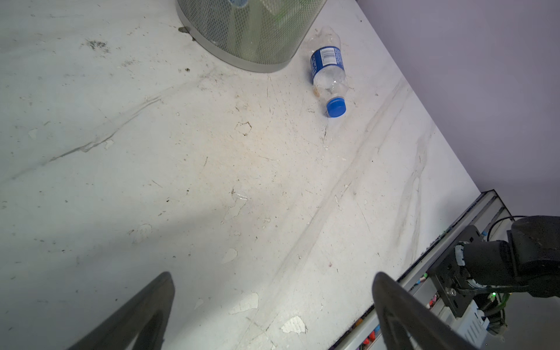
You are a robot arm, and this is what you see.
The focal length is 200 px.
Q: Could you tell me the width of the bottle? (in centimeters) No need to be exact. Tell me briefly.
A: The physical width of the bottle comes out to 5 cm.
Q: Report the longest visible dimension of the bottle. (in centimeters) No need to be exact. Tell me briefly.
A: The estimated length of the bottle is 16 cm.
